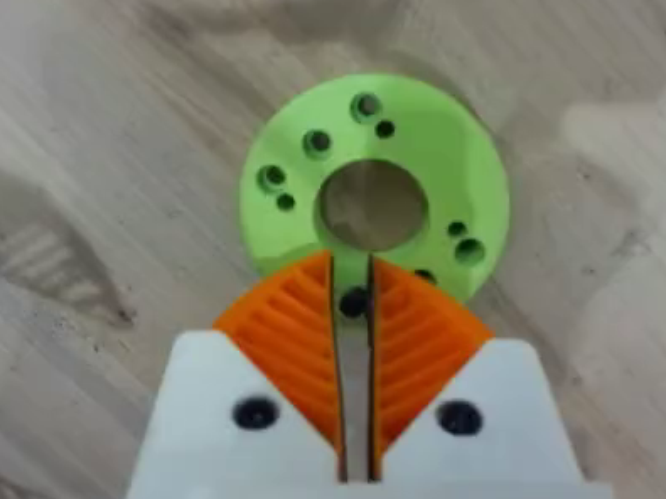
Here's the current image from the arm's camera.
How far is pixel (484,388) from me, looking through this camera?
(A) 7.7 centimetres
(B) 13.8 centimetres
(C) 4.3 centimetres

(B) 13.8 centimetres

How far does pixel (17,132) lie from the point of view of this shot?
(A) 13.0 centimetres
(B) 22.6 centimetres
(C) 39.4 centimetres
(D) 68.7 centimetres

(B) 22.6 centimetres

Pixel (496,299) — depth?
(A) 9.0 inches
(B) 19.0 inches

(A) 9.0 inches

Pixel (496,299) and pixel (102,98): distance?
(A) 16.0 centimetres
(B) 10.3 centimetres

(A) 16.0 centimetres

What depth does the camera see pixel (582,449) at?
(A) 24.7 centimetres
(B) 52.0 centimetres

(A) 24.7 centimetres

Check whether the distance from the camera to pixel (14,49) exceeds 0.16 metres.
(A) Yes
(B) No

(A) Yes

